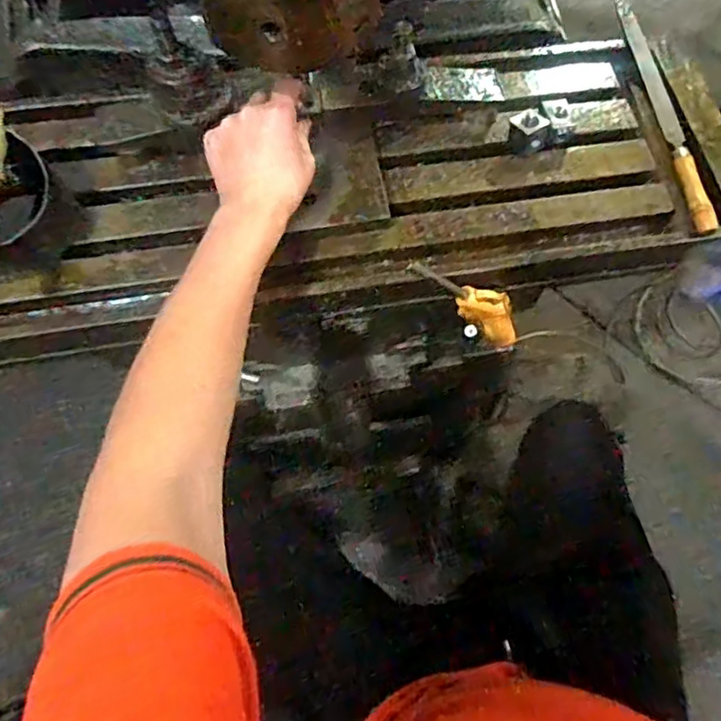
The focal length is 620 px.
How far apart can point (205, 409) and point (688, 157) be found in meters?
0.468

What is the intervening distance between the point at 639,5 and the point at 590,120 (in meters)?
1.632

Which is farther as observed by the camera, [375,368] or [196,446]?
[375,368]

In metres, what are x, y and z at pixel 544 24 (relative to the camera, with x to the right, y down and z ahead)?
(0.186, -0.340, 0.577)

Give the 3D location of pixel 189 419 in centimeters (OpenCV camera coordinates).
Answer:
(-8.8, 2.8, 33.1)

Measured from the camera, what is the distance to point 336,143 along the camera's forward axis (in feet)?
1.824

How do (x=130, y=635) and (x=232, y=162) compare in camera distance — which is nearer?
(x=130, y=635)

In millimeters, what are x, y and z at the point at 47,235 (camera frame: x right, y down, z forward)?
(-252, -103, 502)

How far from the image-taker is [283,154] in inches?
17.58

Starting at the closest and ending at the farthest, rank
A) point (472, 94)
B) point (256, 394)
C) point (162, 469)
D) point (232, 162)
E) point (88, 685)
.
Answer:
point (88, 685) → point (162, 469) → point (232, 162) → point (472, 94) → point (256, 394)

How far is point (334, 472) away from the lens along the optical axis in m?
0.669

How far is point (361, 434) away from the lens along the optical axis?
0.675 metres

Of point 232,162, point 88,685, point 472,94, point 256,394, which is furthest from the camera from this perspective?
point 256,394

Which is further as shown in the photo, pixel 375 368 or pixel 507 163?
pixel 375 368

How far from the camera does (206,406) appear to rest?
13.42 inches

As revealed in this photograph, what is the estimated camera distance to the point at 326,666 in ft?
2.027

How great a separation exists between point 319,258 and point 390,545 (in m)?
0.326

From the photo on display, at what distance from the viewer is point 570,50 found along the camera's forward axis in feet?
1.914

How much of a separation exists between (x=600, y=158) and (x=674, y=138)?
2.91 inches

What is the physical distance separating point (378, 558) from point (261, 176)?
0.411 metres

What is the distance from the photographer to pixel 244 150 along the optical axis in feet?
1.454

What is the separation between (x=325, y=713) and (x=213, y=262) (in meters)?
0.431

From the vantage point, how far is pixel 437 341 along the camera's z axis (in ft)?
2.233
